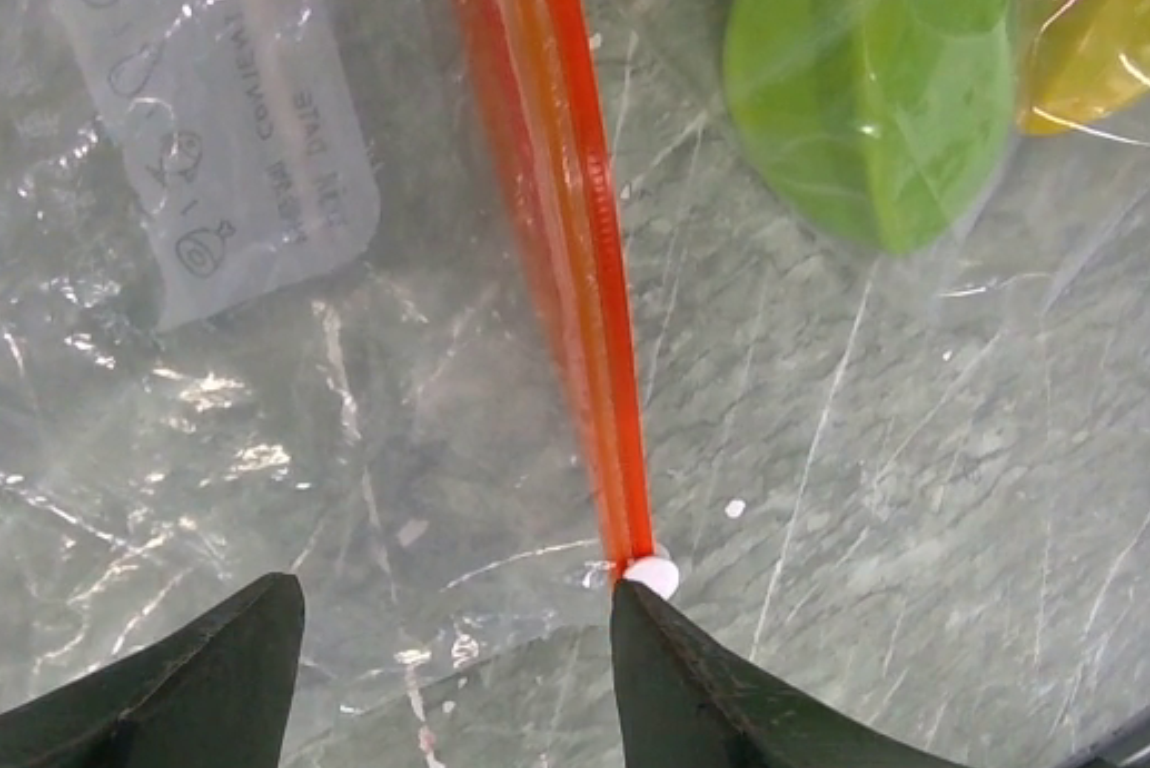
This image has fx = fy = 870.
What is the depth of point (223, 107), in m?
0.18
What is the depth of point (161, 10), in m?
0.17
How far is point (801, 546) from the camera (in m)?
0.30
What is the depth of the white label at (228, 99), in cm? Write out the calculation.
Actual size ≈ 5.0 cm
Edge pixels: (113, 139), (340, 62)
Apparent size = √((340 − 113)² + (139 − 62)²) = 240 px
Depth = focal length × actual size ÷ apparent size = 870 × 5.0 ÷ 240 = 18.1 cm
